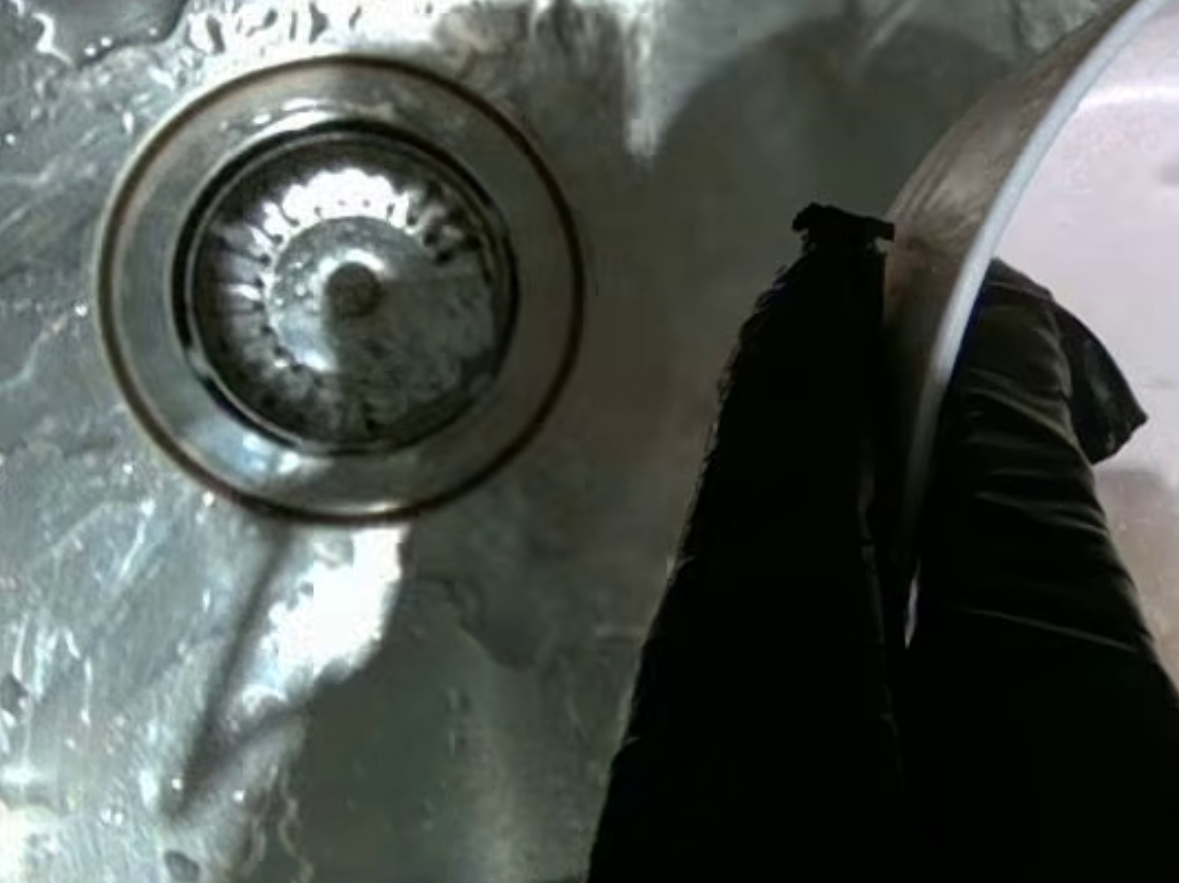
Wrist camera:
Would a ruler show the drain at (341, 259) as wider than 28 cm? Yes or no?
No.
